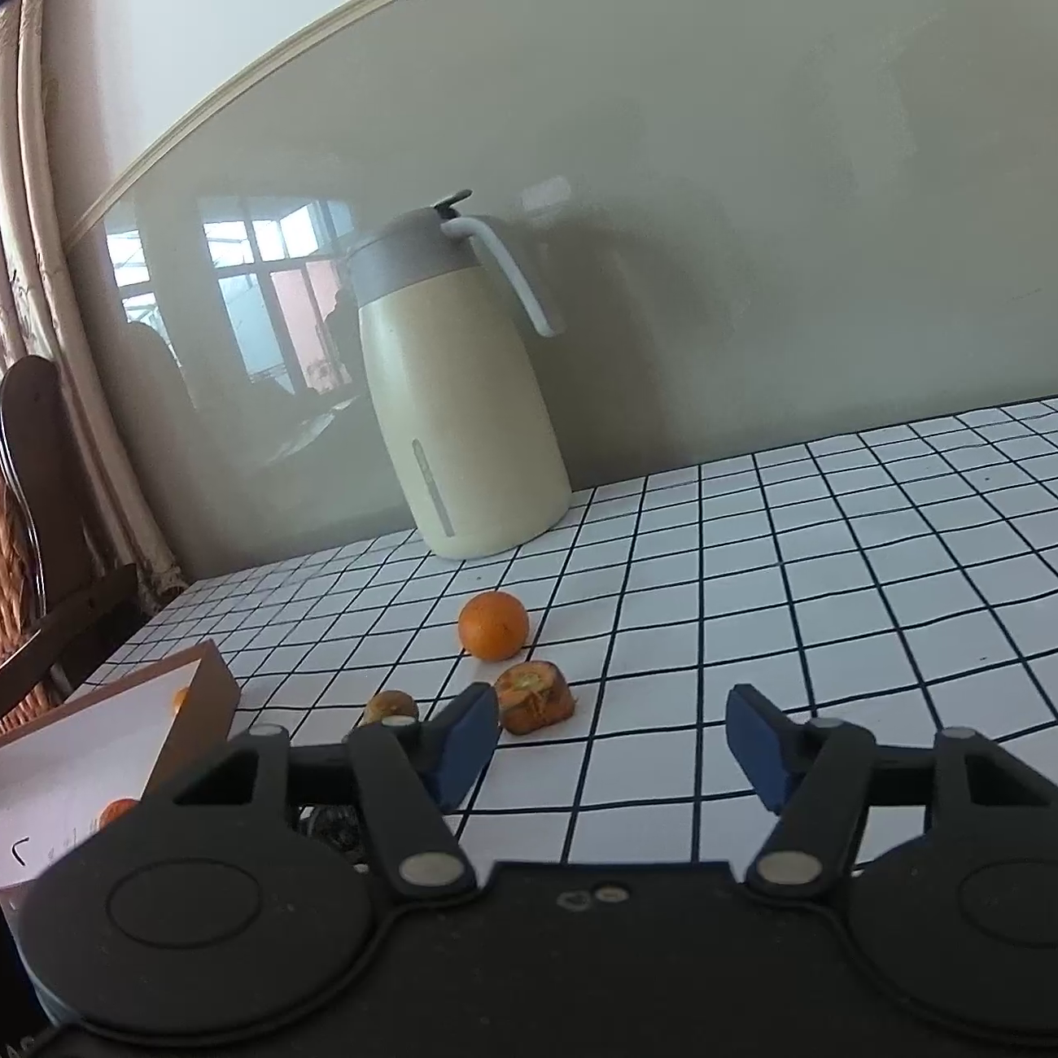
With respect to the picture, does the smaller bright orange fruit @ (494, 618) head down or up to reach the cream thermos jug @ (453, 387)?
Up.
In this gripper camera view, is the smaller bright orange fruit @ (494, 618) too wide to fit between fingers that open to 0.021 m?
Yes.
